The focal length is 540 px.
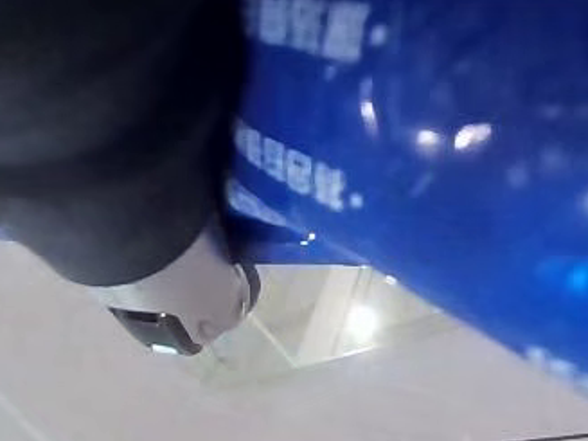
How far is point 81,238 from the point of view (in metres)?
0.074

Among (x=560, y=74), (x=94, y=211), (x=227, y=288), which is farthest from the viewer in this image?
(x=227, y=288)

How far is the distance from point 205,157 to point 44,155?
2.1 centimetres

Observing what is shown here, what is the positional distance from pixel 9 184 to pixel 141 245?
0.020 m

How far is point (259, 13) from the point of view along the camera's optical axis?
0.207 feet

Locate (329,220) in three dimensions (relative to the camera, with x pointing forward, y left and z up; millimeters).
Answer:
(70, -4, 0)

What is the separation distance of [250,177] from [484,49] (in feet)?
0.114

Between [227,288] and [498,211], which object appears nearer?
[498,211]

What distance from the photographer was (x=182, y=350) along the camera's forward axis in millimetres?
108

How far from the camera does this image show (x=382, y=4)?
57 millimetres

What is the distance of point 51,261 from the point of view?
80 mm

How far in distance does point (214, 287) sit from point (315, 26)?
0.164ft

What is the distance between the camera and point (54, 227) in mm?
72

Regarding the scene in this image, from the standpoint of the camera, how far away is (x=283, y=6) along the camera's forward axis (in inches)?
2.42

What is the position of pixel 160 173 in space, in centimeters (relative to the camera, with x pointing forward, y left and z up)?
(7.1, 1.8, 0.6)

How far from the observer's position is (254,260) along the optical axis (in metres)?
0.099

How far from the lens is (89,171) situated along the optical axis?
66mm

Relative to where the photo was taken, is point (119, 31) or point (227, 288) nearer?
point (119, 31)

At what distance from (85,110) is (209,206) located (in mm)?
27

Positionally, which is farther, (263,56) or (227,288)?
(227,288)

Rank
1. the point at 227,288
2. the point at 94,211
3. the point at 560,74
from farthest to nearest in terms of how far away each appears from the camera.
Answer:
1. the point at 227,288
2. the point at 94,211
3. the point at 560,74

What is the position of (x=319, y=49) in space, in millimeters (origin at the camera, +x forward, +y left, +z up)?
(61, -2, 18)
